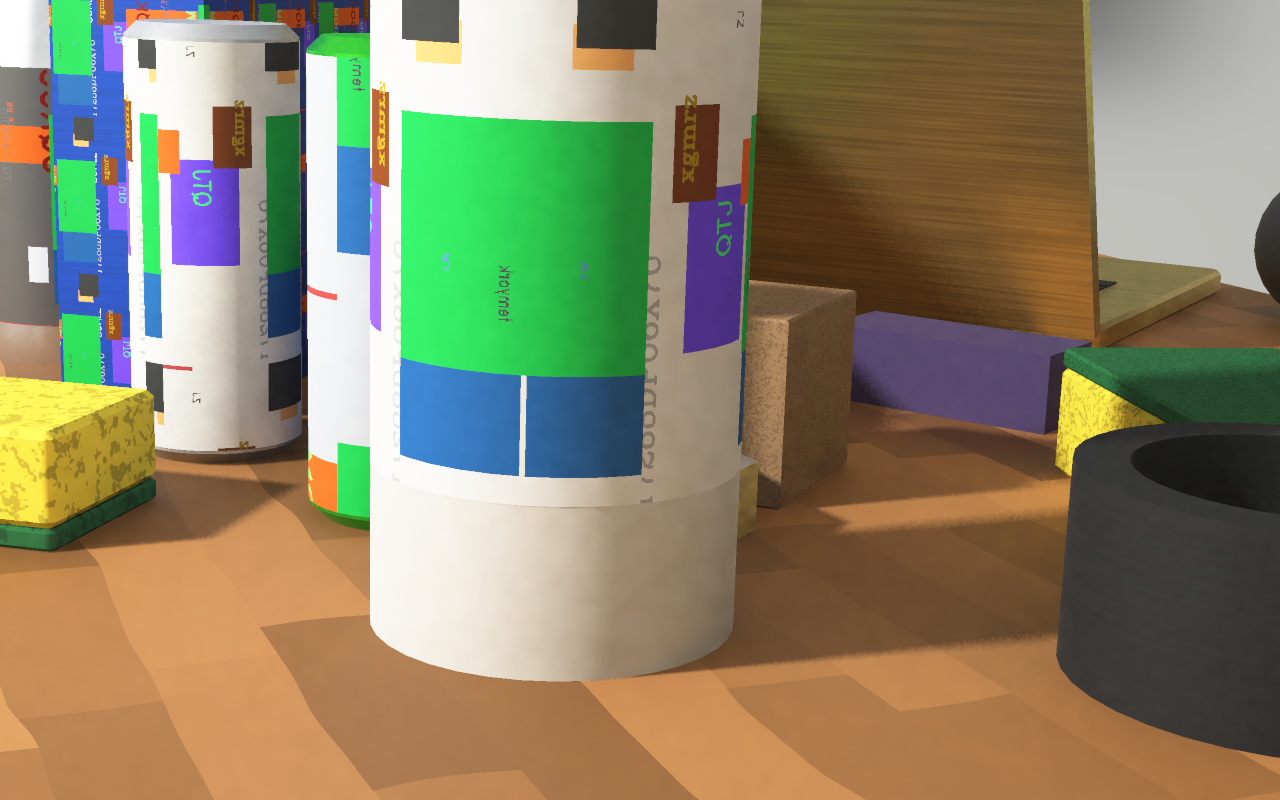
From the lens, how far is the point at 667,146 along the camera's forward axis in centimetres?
40.4

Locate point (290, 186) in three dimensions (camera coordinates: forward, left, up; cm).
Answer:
(59.0, 10.8, 6.6)

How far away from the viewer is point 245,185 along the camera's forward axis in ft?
1.890

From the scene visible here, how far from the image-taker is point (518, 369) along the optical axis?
408 millimetres

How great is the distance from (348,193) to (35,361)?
0.892 ft

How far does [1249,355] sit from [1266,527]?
0.237m

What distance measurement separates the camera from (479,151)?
1.313ft

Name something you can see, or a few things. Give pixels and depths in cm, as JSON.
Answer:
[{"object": "can", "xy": [215, 234], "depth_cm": 57.6}]

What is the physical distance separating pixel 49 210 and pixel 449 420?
0.358m

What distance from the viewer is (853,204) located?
835 mm

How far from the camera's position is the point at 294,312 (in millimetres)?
601

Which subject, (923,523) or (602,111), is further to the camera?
(923,523)

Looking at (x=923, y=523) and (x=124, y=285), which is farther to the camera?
(x=124, y=285)

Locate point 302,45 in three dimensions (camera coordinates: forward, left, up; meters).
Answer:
(0.694, 0.122, 0.128)

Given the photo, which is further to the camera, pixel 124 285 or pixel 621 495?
pixel 124 285

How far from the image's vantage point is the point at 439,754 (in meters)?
0.382

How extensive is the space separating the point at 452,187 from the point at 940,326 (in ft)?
1.129

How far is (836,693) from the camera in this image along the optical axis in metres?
0.421
